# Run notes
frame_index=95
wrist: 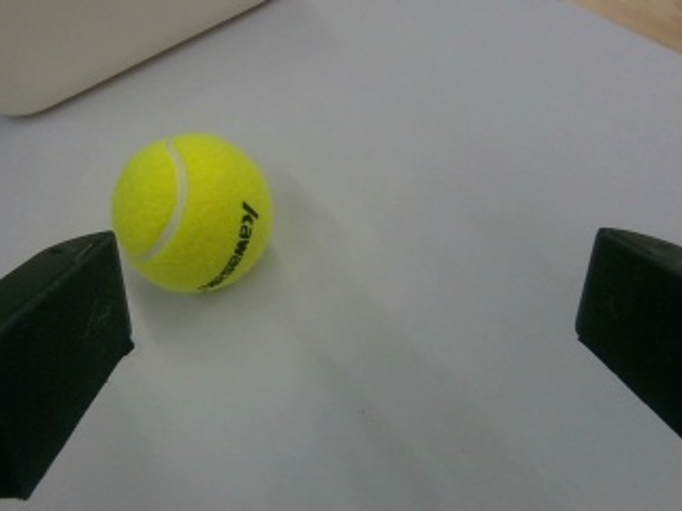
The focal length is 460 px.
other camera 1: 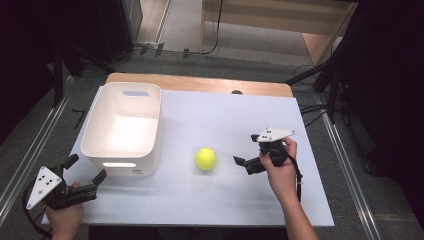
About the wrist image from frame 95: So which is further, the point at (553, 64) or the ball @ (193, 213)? the point at (553, 64)
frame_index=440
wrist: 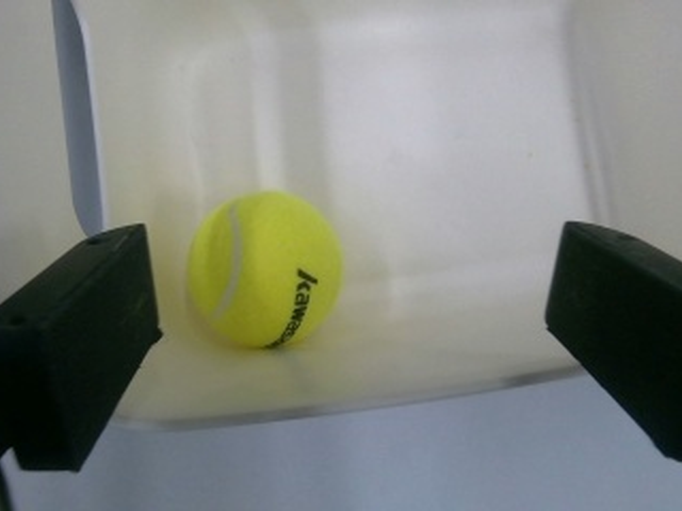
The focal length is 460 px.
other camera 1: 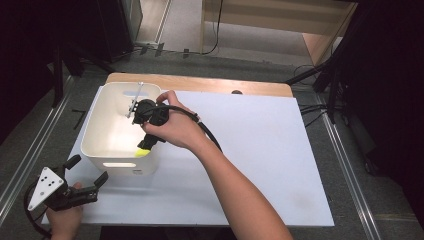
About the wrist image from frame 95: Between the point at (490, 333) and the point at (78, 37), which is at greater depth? the point at (78, 37)
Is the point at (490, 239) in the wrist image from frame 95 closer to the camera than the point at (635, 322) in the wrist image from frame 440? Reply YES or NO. NO
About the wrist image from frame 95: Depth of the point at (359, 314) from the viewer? 207 millimeters
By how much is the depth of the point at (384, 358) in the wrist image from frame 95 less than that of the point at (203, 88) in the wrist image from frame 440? 47 millimeters
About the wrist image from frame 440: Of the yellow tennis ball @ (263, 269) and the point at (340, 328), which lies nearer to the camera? the yellow tennis ball @ (263, 269)
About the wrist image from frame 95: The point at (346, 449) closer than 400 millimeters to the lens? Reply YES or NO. YES
